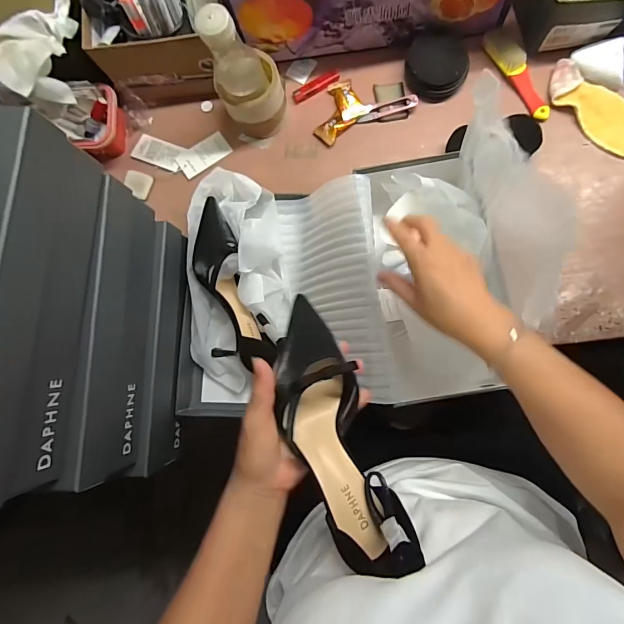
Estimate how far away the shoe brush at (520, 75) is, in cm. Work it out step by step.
Edges: (488, 33), (549, 117)
True size across the line of sight ~ 15.5 cm
Size in the image = sqrt((549 - 488)**2 + (117 - 33)**2) = 104 px
Focal length ~ 400 px
Distance from the camera = focal length * true size / size in the image = 400 * 15.5 / 104 = 59.6 cm
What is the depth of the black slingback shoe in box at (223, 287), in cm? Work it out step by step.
Edges: (208, 196), (273, 366)
True size across the line of sight ~ 24.4 cm
Size in the image = sqrt((273 - 208)**2 + (366 - 196)**2) = 182 px
Distance from the camera = focal length * true size / size in the image = 400 * 24.4 / 182 = 53.6 cm
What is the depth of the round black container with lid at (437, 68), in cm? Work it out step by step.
Edges: (437, 34), (437, 103)
True size across the line of sight ~ 10.1 cm
Size in the image = 103 - 34 = 69 px
Distance from the camera = focal length * true size / size in the image = 400 * 10.1 / 69 = 58.6 cm
